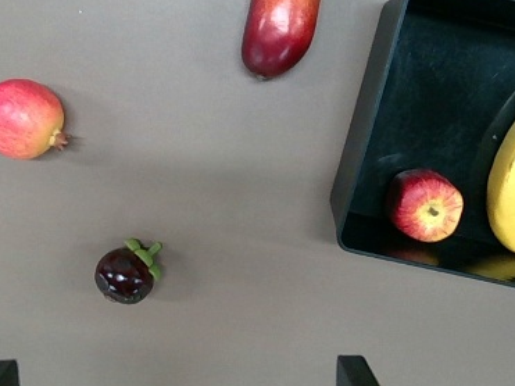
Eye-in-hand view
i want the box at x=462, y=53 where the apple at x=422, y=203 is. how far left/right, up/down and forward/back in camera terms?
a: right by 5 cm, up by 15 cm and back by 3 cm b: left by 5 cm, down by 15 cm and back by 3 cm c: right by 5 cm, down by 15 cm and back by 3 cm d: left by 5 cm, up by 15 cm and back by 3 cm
b: left by 5 cm, down by 15 cm and back by 3 cm

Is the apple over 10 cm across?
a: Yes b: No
b: No

